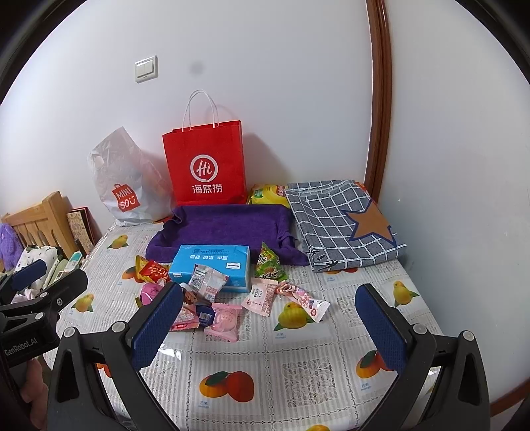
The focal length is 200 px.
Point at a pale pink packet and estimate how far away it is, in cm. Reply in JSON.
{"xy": [260, 298], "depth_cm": 35.8}
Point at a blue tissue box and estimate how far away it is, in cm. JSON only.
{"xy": [231, 261], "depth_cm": 38.0}
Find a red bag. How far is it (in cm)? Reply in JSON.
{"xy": [205, 156], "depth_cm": 53.0}
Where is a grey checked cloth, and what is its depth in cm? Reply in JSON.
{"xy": [317, 204], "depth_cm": 60.5}
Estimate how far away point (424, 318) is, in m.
0.29
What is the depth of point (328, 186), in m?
0.64
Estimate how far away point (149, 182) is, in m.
0.54
